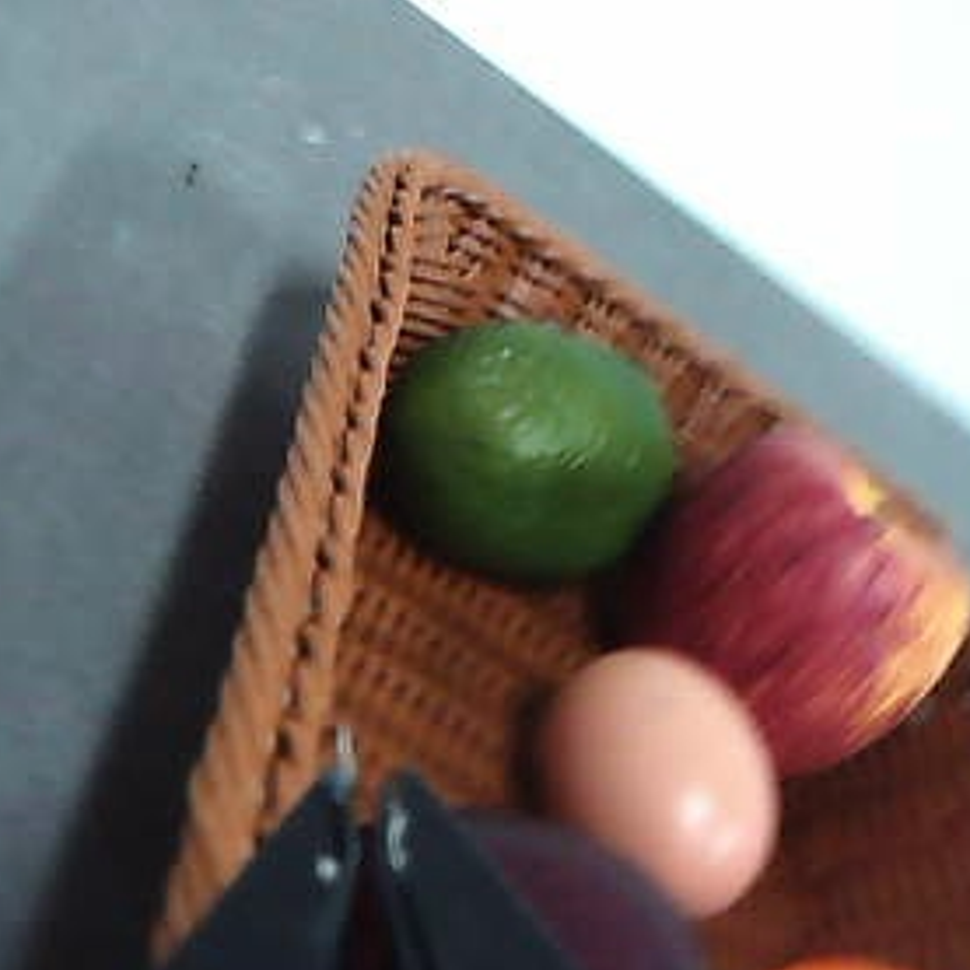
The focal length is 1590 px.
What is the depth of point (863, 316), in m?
0.773
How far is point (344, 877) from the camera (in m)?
0.108
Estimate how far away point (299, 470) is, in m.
0.263
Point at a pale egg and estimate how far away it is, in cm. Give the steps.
Location: (653, 782)
Opposite edges: (561, 694), (771, 846)
Apparent size = √((771 − 561)² + (846 − 694)²) = 259 px
Real size ≈ 4.9 cm
Distance from the camera = focal length × real size ÷ apparent size = 1590 × 4.9 ÷ 259 = 30.1 cm
